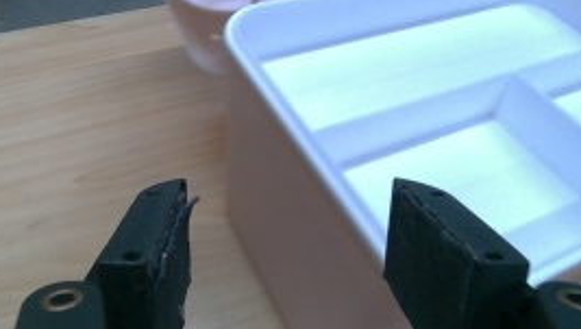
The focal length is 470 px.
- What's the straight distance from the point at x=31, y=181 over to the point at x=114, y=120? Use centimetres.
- Somewhere around 7.4 cm.
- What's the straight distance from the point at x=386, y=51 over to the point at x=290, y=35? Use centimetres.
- Somewhere around 5.0 cm.
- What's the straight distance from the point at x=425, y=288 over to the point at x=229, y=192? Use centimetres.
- Somewhere around 19.9 cm.
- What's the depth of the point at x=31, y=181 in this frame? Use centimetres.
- Maybe 29.0 cm.
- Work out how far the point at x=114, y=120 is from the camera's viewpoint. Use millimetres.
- That's 336 mm.
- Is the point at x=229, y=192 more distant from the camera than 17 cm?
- Yep.
